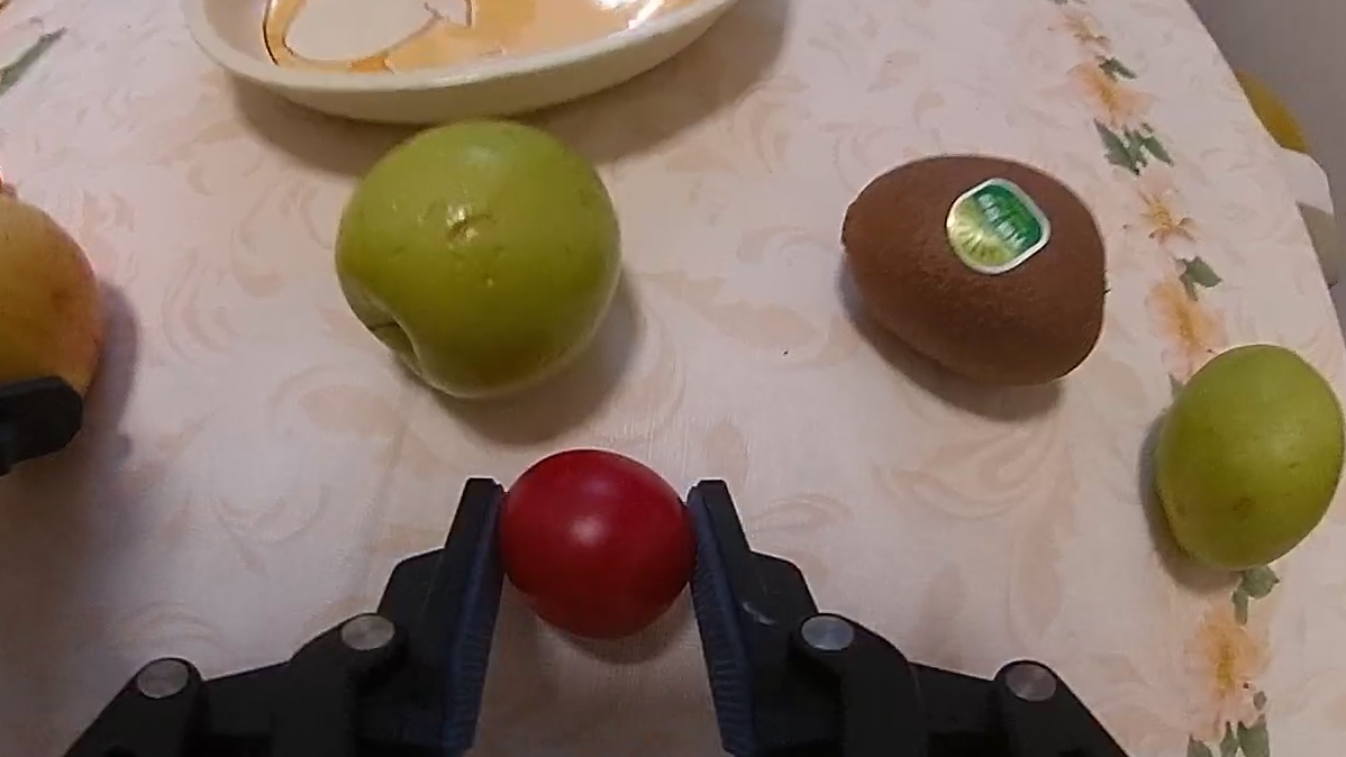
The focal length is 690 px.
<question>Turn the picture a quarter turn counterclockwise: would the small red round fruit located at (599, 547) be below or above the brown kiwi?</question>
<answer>Below.</answer>
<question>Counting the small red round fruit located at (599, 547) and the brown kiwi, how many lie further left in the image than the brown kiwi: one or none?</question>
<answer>One.</answer>
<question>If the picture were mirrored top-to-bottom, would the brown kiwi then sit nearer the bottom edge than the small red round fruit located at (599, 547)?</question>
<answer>Yes.</answer>
